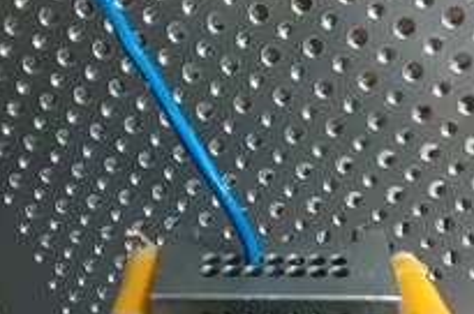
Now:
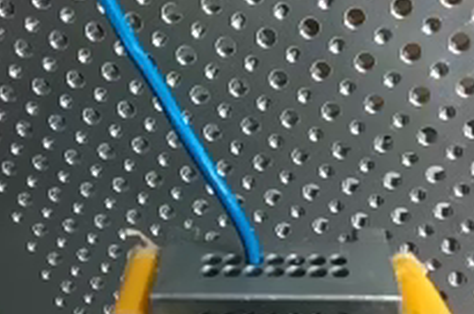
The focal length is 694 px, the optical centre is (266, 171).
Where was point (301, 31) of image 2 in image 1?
[293, 6]
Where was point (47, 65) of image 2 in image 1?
[37, 43]
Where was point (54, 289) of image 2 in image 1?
[47, 272]
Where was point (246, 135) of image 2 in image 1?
[239, 113]
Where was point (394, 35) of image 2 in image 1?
[387, 10]
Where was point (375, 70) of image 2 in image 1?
[369, 46]
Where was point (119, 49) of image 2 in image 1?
[108, 26]
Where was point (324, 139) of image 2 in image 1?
[318, 117]
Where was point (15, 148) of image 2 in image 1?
[6, 129]
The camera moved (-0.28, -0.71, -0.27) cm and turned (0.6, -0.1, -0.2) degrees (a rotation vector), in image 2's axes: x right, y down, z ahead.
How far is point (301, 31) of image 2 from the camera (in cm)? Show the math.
In image 1: (293, 6)
Lens distortion: small
Corrected for the turn = (293, 6) rotated by (-0.6, 0.1, 0.2) degrees = (295, 14)
Disparity in y = 14 − 31 = -17 px
Pixels from centre = 14 − 171 = -157 px
Depth = (focal length × move down − pixels from centre × move ahead) / disparity = (694 × (-0.71) − (-157) × (-0.27)) / (-17) = (-492.74 − 42.39) / (-17) = -535.13 / (-17) = 31.5 cm
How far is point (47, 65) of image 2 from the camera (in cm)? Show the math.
In image 1: (37, 43)
Lens distortion: small
Corrected for the turn = (37, 43) rotated by (-0.6, 0.1, 0.2) degrees = (39, 50)
Disparity in y = 50 − 65 = -15 px
Pixels from centre = 50 − 171 = -121 px
Depth = (focal length × move down − pixels from centre × move ahead) / disparity = (694 × (-0.71) − (-121) × (-0.27)) / (-15) = (-492.74 − 32.67) / (-15) = -525.41 / (-15) = 35.0 cm
